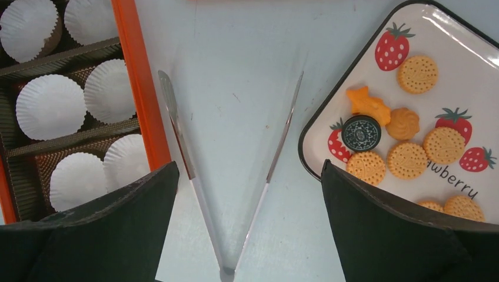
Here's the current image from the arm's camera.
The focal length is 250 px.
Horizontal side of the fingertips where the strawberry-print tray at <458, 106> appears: right
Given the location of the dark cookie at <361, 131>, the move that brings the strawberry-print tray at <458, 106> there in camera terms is 5.2 inches left, 1.3 inches down and 0.5 inches back.
